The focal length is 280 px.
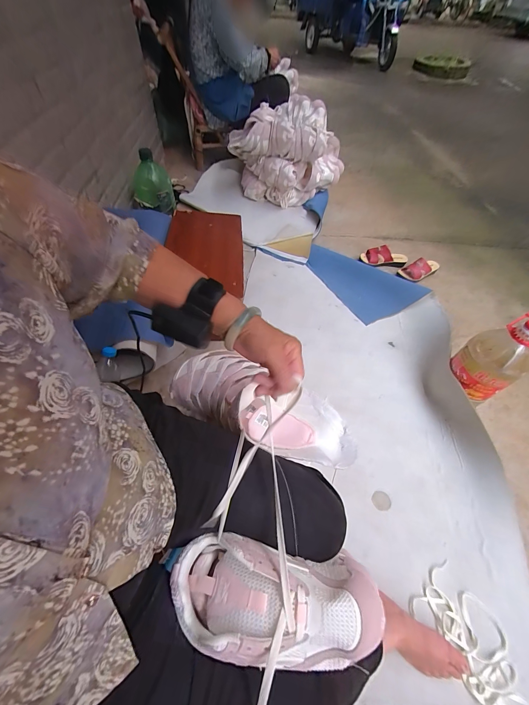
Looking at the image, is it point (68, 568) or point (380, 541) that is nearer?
point (68, 568)

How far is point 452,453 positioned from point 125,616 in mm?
849

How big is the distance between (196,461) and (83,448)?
162 mm

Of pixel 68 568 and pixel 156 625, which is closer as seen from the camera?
pixel 68 568

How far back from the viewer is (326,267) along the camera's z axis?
4.165 feet

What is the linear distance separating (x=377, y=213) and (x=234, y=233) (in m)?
0.912

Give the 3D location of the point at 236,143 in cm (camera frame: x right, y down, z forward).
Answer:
(-13.4, -100.8, 137.2)

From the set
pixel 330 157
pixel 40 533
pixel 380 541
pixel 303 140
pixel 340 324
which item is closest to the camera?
pixel 40 533

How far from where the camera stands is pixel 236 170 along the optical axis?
1670 millimetres

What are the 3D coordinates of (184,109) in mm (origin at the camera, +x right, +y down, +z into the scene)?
(-435, -1324, 1550)

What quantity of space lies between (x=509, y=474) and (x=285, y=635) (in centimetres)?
86.4

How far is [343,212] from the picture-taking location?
1.495 metres

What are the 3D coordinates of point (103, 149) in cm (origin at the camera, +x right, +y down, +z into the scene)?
(-62.9, -79.4, 111.1)

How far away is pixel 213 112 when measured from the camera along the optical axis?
58.84 inches

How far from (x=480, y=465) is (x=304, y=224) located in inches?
47.91

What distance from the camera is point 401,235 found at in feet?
4.828

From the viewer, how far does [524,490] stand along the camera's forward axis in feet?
2.592

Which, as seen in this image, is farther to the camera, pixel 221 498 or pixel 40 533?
pixel 221 498

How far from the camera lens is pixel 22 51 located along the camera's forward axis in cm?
64.9

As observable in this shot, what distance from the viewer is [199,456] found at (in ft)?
1.162

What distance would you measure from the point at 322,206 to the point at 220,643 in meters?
1.673

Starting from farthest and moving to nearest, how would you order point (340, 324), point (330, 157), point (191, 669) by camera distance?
point (330, 157), point (340, 324), point (191, 669)

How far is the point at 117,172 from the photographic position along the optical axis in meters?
1.215
